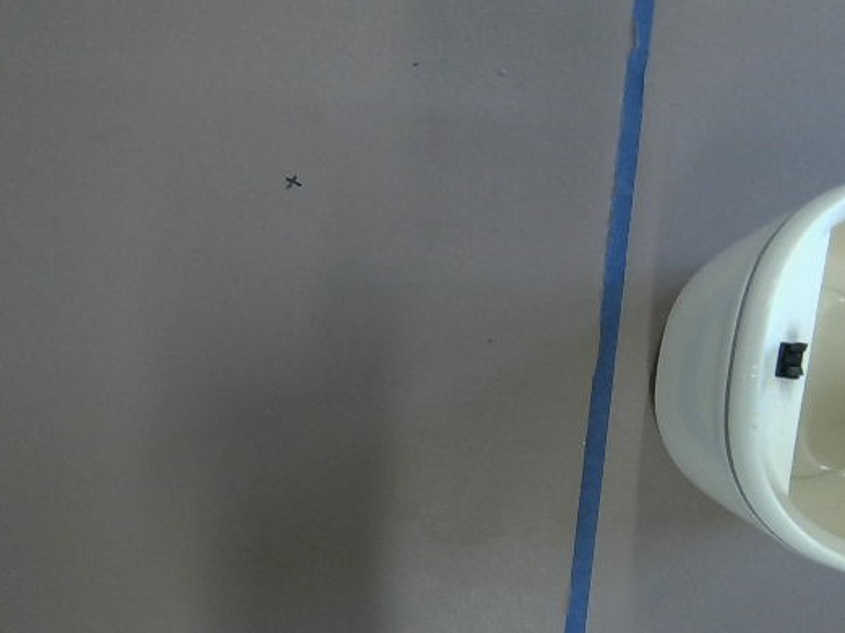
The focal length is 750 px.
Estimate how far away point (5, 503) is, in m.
0.396
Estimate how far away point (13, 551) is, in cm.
39.6
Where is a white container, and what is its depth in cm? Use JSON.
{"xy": [821, 452], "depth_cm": 36.7}
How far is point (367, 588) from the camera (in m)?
0.388
